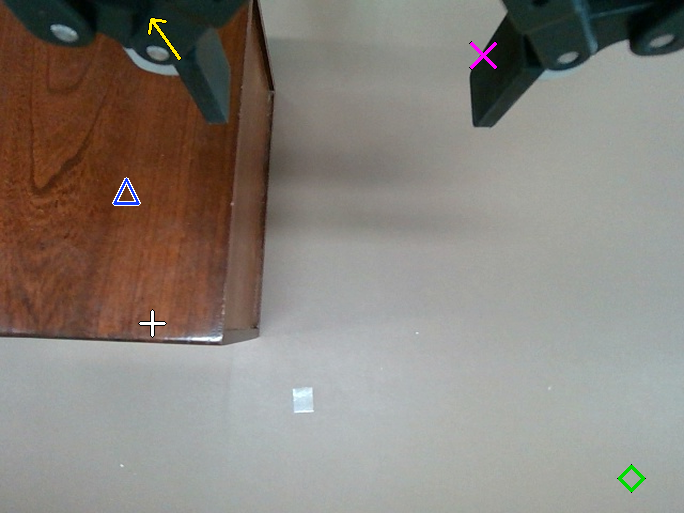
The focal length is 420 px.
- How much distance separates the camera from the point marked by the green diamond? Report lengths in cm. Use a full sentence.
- The point marked by the green diamond lies at roughly 51.7 cm from the camera.
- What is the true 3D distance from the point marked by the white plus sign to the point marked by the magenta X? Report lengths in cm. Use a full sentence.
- The segment joining the point marked by the white plus sign and the point marked by the magenta X has a length of 29.1 cm.
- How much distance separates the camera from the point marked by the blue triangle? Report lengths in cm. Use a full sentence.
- Looking through the camera, the point marked by the blue triangle is about 33.6 cm away.
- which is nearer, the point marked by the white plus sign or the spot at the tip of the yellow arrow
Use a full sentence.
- Of the point marked by the white plus sign and the spot at the tip of the yellow arrow, the lower depth value goes to the spot at the tip of the yellow arrow.
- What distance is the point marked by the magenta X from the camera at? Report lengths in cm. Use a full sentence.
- The camera sees the point marked by the magenta X at a depth of 14.1 cm.
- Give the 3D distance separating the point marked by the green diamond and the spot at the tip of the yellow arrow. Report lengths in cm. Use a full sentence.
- Going straight from the point marked by the green diamond to the spot at the tip of the yellow arrow covers 67.9 cm.
